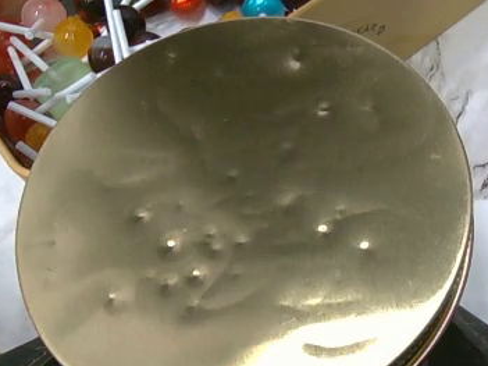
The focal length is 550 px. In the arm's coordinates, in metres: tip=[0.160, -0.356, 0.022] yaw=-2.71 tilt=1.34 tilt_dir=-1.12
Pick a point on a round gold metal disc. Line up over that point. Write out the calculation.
Round gold metal disc: pixel (246, 220)
Going straight down, the gripper lands at: (282, 309)
Error right in the picture ≈ 0.002 m
Error up in the picture ≈ -0.005 m (measured in the arm's xy plane; from this camera angle, the point appears above the landing spot)
Picture right, in the arm's axes = (cos(yaw), sin(yaw)) = (cos(-2.71), sin(-2.71)) = (-0.908, -0.418)
Picture up, in the arm's axes = (-sin(yaw), cos(yaw)) = (0.418, -0.908)
Move = error right · picture right + error up · picture up = 0.002 · (-0.908, -0.418) + (-0.005) · (0.418, -0.908) = (-0.004, 0.004) m
Goal = tip + move = (0.160, -0.356) + (-0.004, 0.004) = (0.156, -0.352) m
Length of the move = √((-0.004)² + 0.004²) = 0.006 m
Lined up before moving (within 0.02 m)? 0.006 < 0.02, so yes
